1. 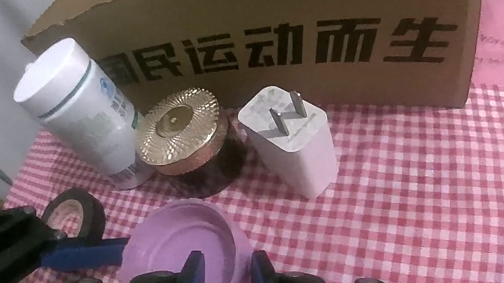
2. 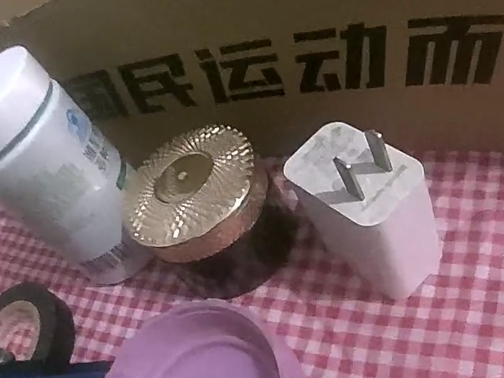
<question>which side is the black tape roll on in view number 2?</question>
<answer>left</answer>
